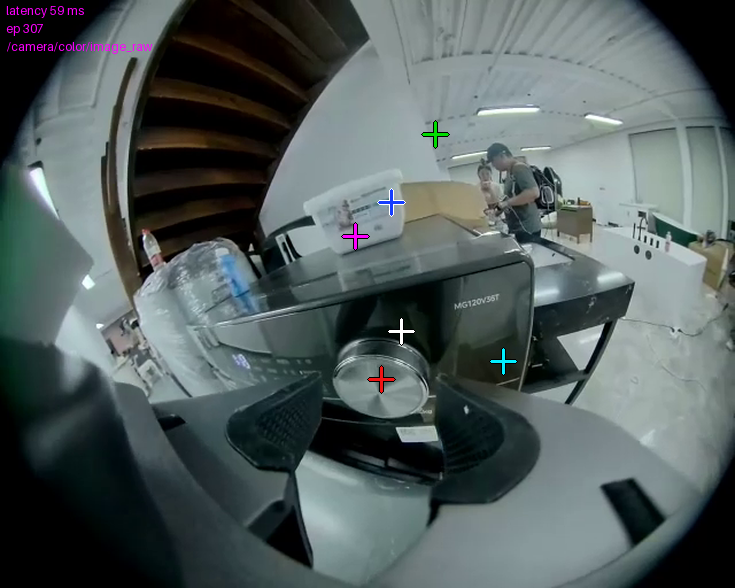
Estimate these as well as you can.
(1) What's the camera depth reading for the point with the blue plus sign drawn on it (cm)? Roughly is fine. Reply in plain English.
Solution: Estimated at 23 cm.
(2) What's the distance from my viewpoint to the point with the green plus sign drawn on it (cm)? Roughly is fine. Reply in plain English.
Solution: Roughly 288 cm.
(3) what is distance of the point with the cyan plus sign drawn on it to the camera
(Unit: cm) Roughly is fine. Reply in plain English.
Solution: Somewhere near 10 cm.
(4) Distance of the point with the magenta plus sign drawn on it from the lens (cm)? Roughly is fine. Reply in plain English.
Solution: Around 26 cm.
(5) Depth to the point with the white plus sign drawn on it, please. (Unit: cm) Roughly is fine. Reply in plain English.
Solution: It's about 10 cm away.
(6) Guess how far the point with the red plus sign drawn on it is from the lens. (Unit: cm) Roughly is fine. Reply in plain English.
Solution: About 10 cm.
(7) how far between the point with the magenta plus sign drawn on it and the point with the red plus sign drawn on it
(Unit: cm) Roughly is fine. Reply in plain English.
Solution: 22 cm or so.
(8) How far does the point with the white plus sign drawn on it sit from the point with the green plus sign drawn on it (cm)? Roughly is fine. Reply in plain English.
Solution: ~461 cm
